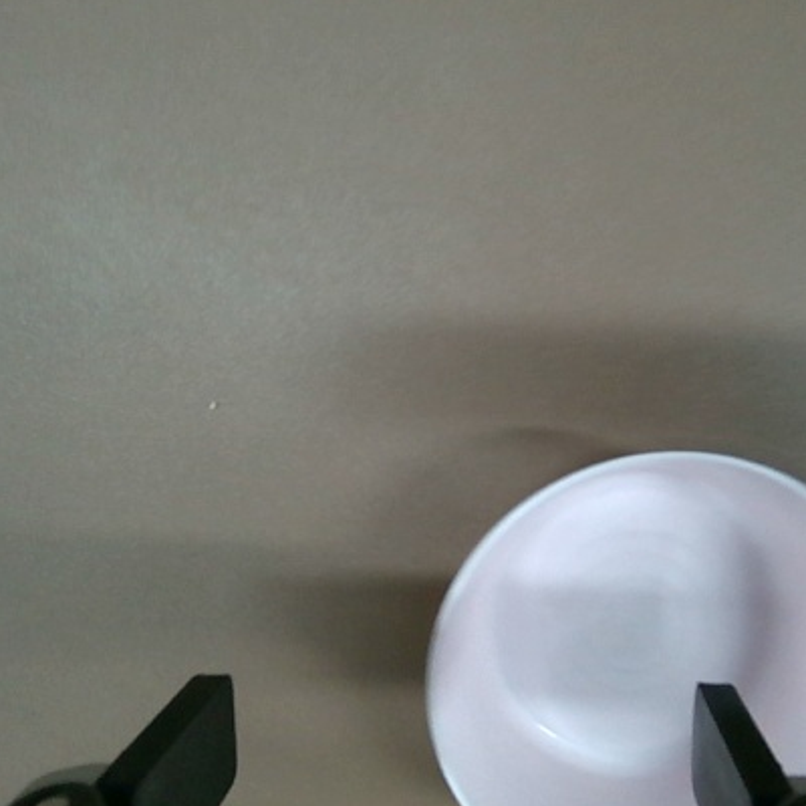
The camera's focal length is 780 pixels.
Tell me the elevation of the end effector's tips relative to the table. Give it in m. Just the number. 0.068
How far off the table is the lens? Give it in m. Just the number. 0.223
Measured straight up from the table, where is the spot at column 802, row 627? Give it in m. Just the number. 0.016
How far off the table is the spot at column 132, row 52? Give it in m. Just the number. 0.000
